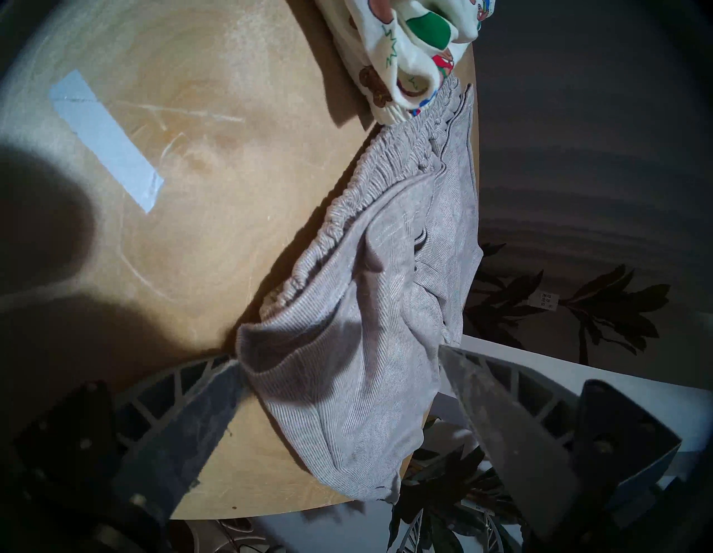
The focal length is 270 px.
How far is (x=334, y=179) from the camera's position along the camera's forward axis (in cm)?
14.6

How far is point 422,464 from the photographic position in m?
0.90

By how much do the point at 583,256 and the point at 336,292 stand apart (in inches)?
58.12

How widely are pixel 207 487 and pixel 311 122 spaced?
0.18 m

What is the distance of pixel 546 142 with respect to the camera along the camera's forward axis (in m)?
0.82

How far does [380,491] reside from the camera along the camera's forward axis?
11.21 inches

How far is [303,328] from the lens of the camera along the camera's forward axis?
121mm

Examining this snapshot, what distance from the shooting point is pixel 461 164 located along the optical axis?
330 mm

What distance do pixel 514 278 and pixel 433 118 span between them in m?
1.17

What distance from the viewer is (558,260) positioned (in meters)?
1.22

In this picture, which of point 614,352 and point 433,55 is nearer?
point 433,55

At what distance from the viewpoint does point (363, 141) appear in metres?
0.16

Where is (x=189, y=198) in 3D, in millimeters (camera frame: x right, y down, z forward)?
(-53, -25, 84)

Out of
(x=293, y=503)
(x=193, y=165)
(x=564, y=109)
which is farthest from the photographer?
(x=564, y=109)

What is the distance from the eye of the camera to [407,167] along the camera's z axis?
0.18 meters

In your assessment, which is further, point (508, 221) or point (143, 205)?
point (508, 221)

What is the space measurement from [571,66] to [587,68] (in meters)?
0.05

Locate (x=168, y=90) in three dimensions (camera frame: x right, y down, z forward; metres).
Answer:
(-0.055, -0.055, 0.069)

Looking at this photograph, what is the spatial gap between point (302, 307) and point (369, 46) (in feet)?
0.37

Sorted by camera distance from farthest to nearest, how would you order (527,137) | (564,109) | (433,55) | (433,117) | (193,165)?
(527,137), (564,109), (433,117), (433,55), (193,165)

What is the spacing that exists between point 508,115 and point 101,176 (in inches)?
42.67

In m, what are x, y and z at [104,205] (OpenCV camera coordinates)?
(-0.067, -0.019, 0.063)
